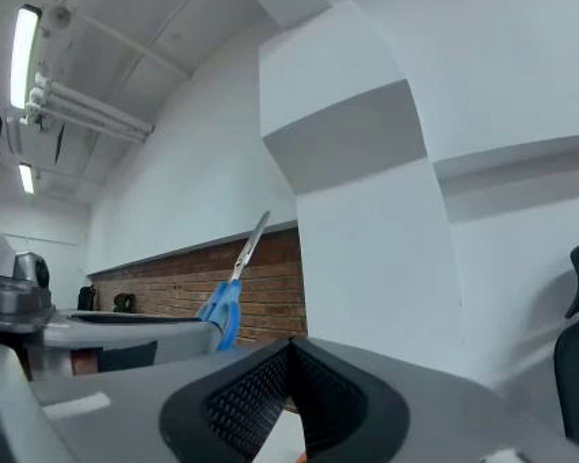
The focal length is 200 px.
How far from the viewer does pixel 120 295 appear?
73.19 inches

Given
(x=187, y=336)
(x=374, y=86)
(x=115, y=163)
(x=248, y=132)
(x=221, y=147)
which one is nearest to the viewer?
(x=187, y=336)

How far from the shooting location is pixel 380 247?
503 millimetres

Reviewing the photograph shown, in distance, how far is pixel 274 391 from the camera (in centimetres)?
8.3

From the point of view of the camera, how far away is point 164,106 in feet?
6.22

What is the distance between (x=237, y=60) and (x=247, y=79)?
1.158 feet

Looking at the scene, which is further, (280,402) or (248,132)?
(248,132)

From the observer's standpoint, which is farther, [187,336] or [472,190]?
[472,190]

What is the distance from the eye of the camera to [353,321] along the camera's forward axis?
51.0 centimetres

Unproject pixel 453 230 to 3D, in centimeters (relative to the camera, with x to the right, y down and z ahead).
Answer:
(52.4, -0.8, 55.0)

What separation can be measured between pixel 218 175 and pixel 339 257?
0.78m

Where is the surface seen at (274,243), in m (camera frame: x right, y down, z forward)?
(-0.069, 0.056, 0.941)

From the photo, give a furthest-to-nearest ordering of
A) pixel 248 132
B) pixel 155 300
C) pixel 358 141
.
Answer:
pixel 155 300 > pixel 248 132 > pixel 358 141

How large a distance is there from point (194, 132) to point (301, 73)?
1.07 meters

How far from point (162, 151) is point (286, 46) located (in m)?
1.50

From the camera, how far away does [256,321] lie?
3.080 ft

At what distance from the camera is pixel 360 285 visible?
20.34 inches

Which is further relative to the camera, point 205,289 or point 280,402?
point 205,289

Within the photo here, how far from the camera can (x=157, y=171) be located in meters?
1.56

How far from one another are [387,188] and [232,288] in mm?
507

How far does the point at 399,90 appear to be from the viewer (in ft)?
1.29

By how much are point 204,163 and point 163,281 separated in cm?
103.5

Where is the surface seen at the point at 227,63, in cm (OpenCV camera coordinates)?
(-48.5, -129.9, 130.4)
